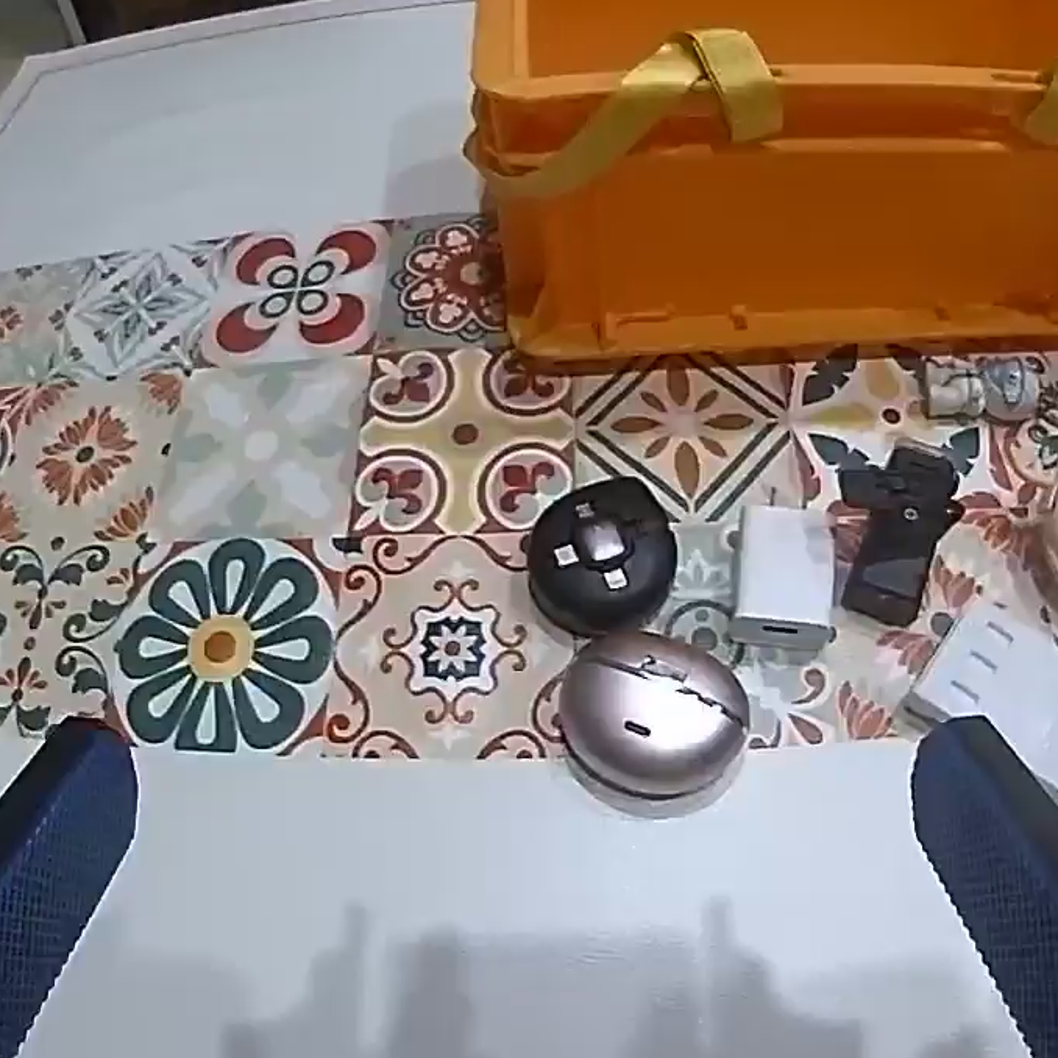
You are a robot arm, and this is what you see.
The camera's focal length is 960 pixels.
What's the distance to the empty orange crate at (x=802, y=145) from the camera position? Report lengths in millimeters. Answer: 322 millimeters.
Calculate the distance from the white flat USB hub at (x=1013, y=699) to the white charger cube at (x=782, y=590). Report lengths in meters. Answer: 0.092 meters.
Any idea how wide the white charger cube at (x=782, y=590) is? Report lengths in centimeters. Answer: 3.6 centimeters.
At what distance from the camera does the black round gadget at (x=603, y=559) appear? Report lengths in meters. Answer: 0.333 meters.
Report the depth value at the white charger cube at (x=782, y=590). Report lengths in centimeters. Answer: 32.3 centimeters.
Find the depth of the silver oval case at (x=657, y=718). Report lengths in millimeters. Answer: 293 millimeters.
